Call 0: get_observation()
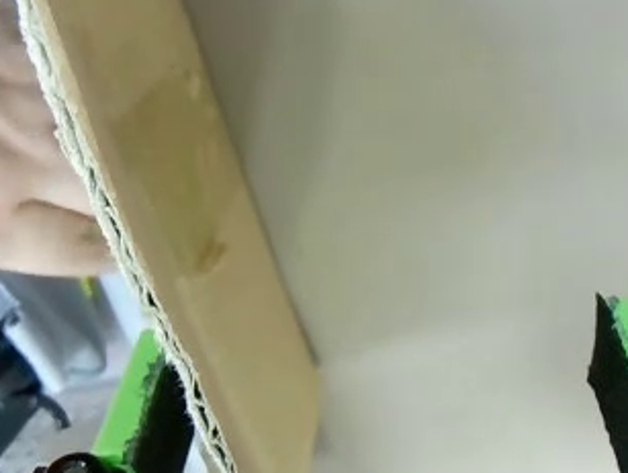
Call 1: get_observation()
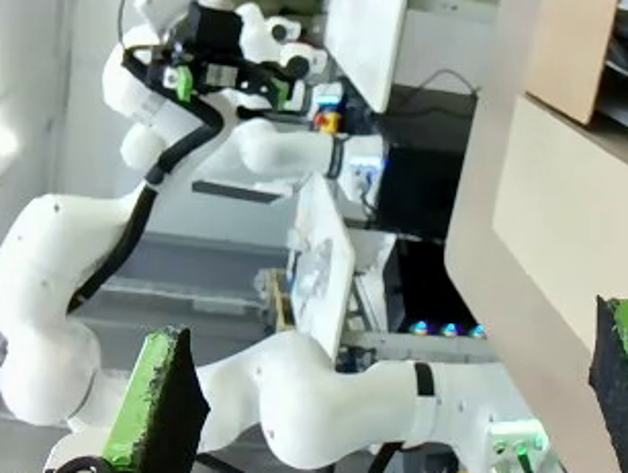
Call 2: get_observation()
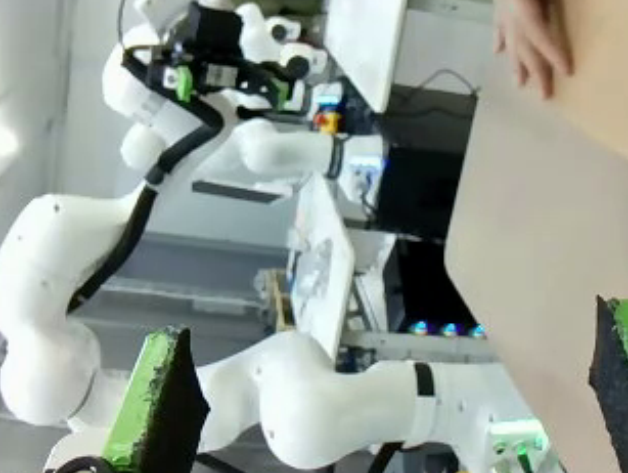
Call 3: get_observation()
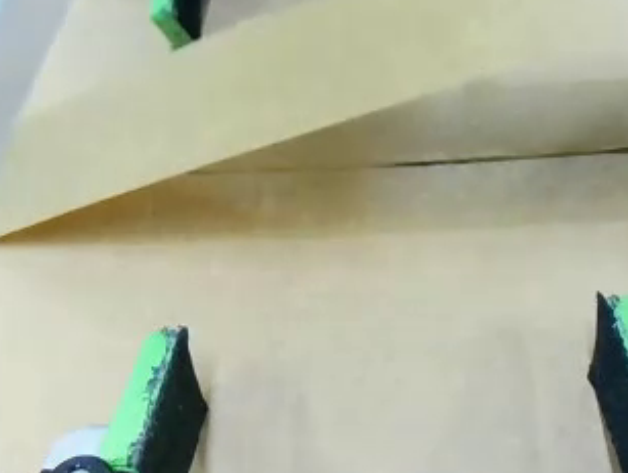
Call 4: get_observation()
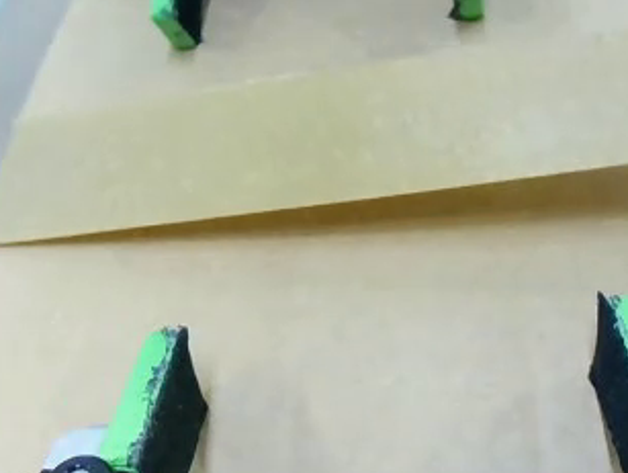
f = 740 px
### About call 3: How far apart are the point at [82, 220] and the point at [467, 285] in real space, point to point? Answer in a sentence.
I'd say 104 millimeters.

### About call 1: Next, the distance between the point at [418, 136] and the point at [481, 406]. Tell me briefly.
Best guess: 1215 millimeters.

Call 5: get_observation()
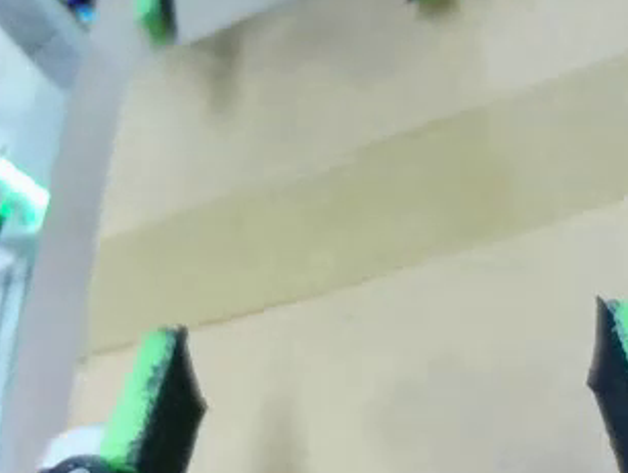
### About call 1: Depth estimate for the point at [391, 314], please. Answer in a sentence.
That's 2701 millimeters.

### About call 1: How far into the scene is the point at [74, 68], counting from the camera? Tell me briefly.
6061 millimeters from the camera.

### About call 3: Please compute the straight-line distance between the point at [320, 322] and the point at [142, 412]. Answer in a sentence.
The distance is about 56 millimeters.

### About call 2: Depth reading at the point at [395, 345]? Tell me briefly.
About 2312 millimeters from the camera.

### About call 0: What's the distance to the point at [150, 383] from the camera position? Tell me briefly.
Depth: 133 millimeters.

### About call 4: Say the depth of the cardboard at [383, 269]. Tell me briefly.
168 millimeters, roughly.

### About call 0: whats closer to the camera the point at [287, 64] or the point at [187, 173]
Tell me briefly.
The point at [187, 173], I think.

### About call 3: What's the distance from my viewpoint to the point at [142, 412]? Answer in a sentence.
That's 118 millimeters.

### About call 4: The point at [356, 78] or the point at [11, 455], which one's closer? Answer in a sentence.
I'd say the point at [11, 455].

